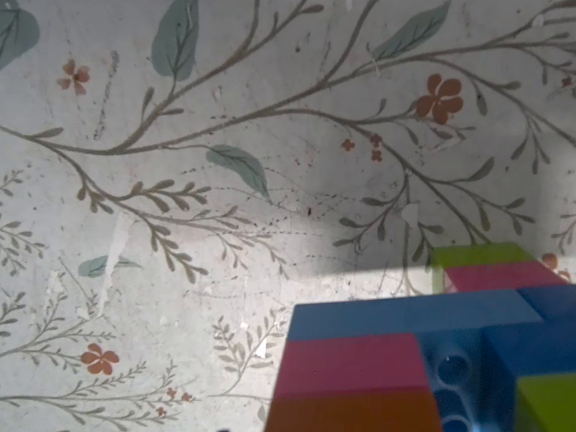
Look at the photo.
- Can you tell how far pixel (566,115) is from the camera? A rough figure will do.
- 130 millimetres from the camera.
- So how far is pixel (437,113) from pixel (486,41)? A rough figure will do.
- 27 millimetres or so.
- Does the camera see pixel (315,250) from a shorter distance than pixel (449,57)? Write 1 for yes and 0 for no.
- 0
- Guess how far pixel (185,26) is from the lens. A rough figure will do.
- I'd say 142 millimetres.
